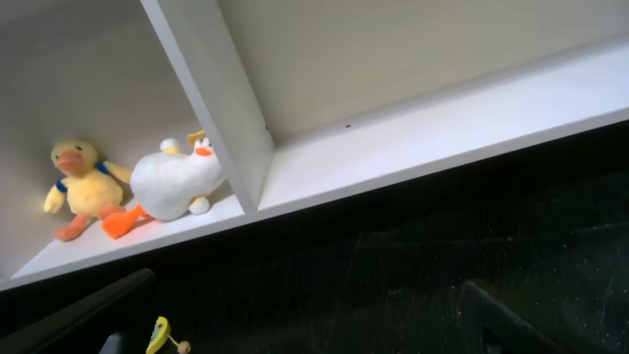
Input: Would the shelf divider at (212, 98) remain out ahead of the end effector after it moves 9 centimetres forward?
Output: Yes
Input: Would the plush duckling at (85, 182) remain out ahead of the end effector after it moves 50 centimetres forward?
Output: No
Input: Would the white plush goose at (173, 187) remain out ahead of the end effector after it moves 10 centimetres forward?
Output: Yes
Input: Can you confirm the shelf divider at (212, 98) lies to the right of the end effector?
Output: No
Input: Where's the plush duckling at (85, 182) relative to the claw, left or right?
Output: left
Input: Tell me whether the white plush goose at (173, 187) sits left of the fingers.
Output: Yes
